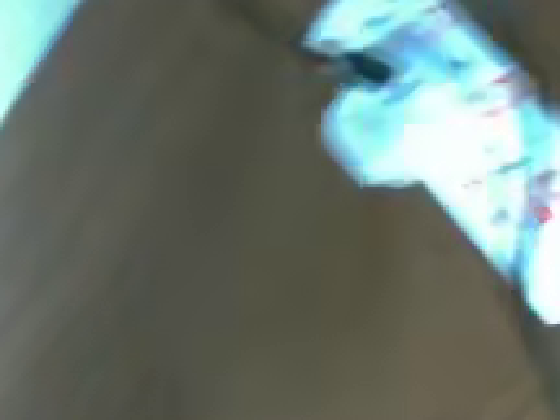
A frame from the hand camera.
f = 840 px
Operator: The surface at (307, 379): more than 23 centimeters from the lens or not?
Robot: yes
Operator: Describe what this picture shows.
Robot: A very blurry close-up shows a plain, dark surface with a bright, pale blue and white patch with small reddish marks at the upper right.
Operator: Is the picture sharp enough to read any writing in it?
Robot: No, it is too blurry to read any writing.
Operator: Distance from the surface at (431, 325) to the spot at (475, 141), in cm?
Robot: 10.2
Operator: So how far is the surface at (221, 130) from the surface at (307, 379), in cm?
Robot: 16.1
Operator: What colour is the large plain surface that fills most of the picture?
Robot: It is a dull brown.
Operator: checking depth order, the spot at (475, 141) or the surface at (356, 312) nearer the camera?
Robot: spot at (475, 141)
